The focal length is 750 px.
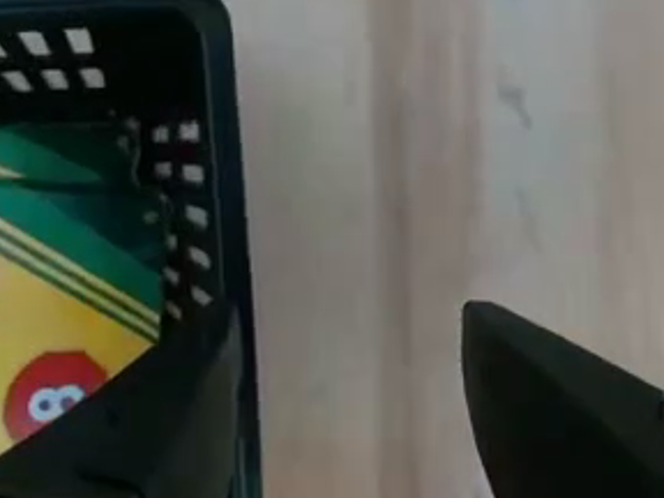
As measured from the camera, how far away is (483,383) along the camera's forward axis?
99mm

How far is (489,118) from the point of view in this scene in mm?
153

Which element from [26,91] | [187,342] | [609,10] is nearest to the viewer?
[187,342]

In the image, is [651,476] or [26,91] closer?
[651,476]

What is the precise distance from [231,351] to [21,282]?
3.6 cm

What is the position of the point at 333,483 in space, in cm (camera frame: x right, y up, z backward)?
(0.0, -5.1, -16.7)

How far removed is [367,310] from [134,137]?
0.217 feet

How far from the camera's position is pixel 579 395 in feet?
0.257

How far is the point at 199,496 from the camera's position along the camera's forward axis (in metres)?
0.081

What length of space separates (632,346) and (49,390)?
117 millimetres

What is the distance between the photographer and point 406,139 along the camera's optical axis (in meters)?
0.153

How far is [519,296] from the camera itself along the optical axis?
0.525 feet

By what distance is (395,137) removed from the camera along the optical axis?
15.3 cm

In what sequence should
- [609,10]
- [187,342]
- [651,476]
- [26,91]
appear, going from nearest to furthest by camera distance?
1. [651,476]
2. [187,342]
3. [26,91]
4. [609,10]

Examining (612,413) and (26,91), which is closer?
(612,413)

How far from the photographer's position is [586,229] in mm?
158

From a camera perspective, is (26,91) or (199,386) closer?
(199,386)

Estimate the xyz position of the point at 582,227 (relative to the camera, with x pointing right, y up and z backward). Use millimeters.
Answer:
(51, 5, -158)

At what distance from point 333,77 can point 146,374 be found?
8.8 centimetres

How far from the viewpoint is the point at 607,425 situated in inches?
2.82

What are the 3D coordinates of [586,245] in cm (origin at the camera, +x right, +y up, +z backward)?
(5.2, 0.1, -15.8)

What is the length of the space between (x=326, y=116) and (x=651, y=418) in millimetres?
95

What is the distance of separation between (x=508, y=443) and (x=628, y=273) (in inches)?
3.19
